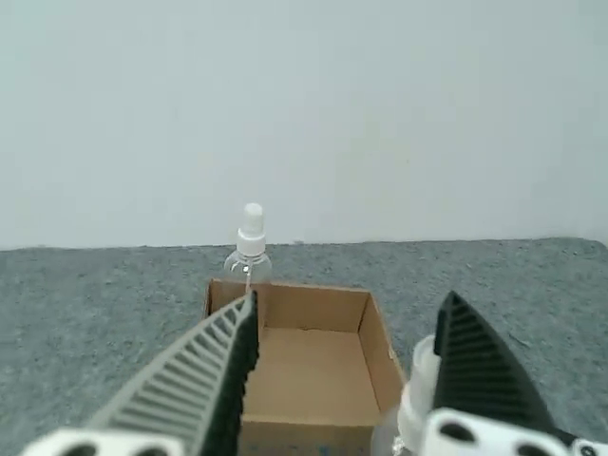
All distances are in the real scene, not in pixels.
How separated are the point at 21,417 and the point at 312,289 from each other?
10.89 inches

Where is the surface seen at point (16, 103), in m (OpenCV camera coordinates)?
(-0.316, -0.143, 0.475)

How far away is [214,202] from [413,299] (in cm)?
29.8

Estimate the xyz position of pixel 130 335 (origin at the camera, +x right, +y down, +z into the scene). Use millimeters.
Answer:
(-168, 102, 420)

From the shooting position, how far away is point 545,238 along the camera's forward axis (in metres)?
0.728

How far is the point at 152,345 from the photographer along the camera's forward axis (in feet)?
1.359

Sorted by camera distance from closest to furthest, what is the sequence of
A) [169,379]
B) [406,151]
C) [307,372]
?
[169,379] < [307,372] < [406,151]

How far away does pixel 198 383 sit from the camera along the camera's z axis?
0.289 ft

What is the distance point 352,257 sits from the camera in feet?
1.969

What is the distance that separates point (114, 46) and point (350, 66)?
26.2 cm

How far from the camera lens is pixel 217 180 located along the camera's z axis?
57.8 cm

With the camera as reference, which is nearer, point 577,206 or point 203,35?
point 203,35

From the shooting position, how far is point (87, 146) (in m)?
0.520

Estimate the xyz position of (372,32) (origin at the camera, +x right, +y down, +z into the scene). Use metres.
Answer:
(0.081, -0.227, 0.490)

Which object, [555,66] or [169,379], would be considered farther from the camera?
[555,66]

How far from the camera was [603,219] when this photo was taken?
2.383 feet

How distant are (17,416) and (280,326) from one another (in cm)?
24.7

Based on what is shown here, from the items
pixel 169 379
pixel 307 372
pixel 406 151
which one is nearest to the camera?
pixel 169 379

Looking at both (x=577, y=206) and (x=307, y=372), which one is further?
(x=577, y=206)

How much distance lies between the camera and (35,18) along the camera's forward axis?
0.433m

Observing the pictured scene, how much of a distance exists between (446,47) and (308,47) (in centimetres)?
16.6

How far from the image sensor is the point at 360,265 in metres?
0.587

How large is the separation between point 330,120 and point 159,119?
8.32 inches
